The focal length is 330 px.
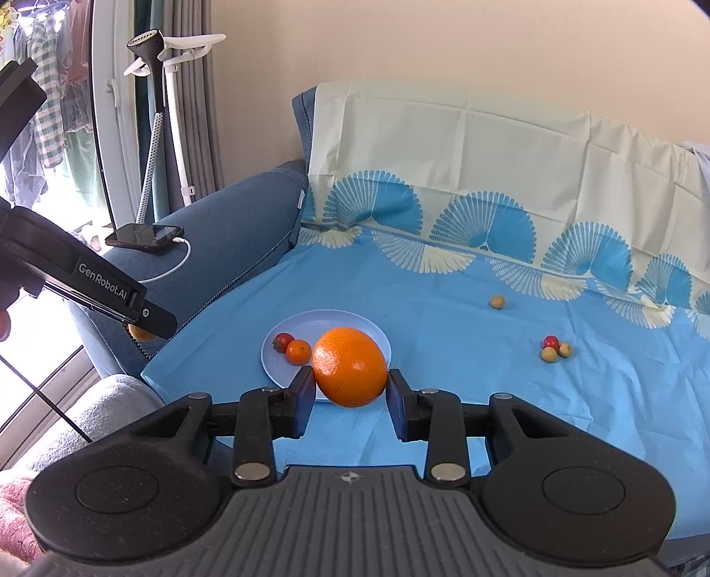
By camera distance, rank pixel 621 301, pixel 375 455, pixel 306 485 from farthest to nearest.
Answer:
pixel 621 301 → pixel 375 455 → pixel 306 485

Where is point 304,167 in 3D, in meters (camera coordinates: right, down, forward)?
(-0.141, -0.388, 0.936)

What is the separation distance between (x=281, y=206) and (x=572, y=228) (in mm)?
726

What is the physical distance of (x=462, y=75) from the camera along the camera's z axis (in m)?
0.717

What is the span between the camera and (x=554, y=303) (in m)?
0.628

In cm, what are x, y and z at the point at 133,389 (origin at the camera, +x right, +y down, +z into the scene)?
(-29.1, 12.2, 36.4)

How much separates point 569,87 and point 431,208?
0.541 metres

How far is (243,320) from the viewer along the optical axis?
0.567 metres

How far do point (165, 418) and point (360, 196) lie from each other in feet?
2.612

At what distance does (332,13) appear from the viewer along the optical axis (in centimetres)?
73.9

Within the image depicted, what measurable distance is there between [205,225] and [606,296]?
91.2 cm

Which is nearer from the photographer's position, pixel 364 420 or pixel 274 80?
pixel 364 420

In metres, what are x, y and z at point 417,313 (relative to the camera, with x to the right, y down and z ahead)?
(0.124, 0.028, 0.615)

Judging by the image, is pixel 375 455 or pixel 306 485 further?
pixel 375 455

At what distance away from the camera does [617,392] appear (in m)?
0.415

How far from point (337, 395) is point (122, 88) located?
1.280 metres

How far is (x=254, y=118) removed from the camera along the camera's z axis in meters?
1.016

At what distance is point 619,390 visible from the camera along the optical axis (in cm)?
41.8

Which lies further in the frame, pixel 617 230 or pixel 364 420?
pixel 617 230

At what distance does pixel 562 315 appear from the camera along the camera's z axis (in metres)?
0.593

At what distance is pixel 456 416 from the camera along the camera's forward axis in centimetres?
8.1

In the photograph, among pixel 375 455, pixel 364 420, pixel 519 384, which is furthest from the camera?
pixel 519 384

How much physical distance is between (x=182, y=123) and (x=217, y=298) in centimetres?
73.5
